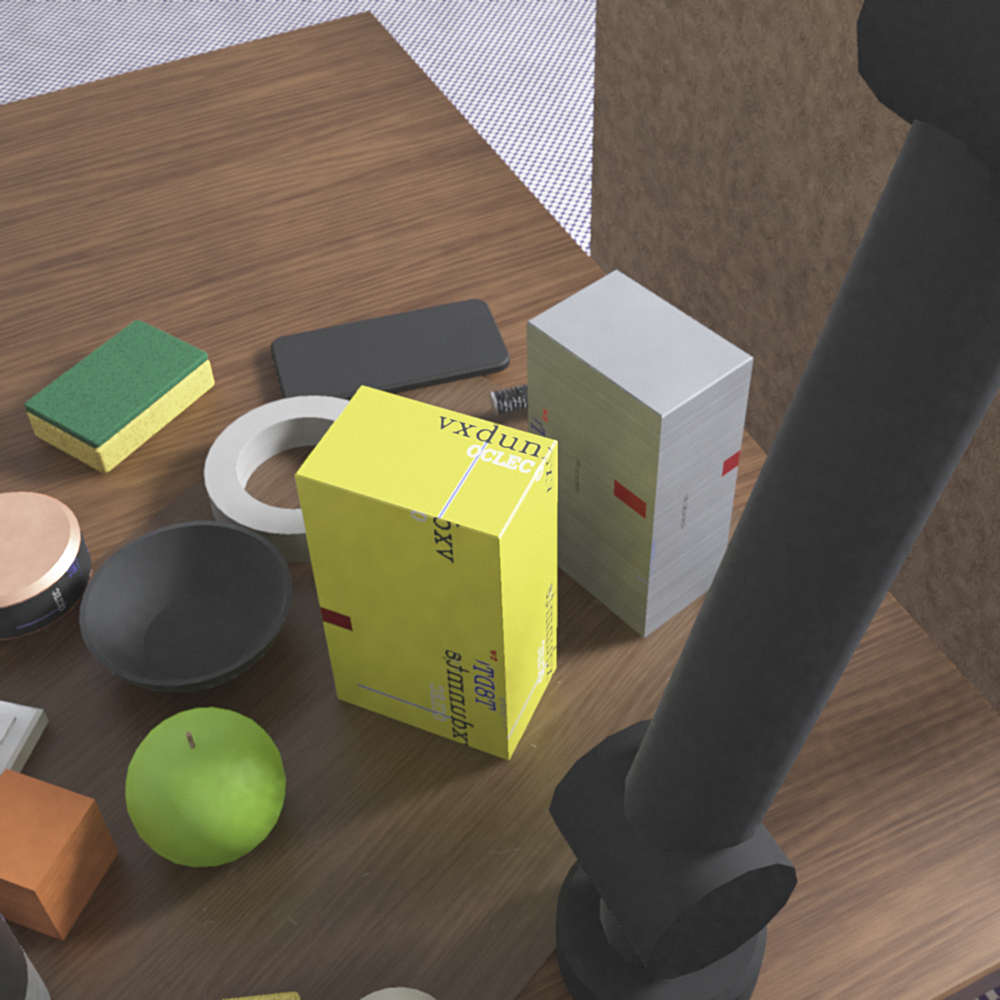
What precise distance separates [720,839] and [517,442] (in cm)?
19.4

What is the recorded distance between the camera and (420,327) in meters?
0.911

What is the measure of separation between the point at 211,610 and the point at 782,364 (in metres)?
0.673

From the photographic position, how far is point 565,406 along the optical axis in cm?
68.2

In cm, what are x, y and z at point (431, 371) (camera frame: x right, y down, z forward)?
(-4.4, -8.2, 88.0)

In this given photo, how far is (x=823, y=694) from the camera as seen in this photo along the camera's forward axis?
1.531 feet

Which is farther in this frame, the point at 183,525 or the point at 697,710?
the point at 183,525

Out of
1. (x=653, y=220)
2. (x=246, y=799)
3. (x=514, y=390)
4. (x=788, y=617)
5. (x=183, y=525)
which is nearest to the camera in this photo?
(x=788, y=617)

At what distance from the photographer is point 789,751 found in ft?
1.585

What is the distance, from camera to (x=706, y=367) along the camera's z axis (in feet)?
2.110

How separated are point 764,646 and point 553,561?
221 millimetres

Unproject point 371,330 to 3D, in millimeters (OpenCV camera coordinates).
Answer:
(-85, -112, 910)

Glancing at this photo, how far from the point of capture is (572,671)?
2.385 feet

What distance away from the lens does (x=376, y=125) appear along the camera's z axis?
1.098m

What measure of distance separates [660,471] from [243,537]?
0.243 m

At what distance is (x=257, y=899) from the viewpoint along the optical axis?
64.3 cm

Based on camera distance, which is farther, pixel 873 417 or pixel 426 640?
pixel 426 640
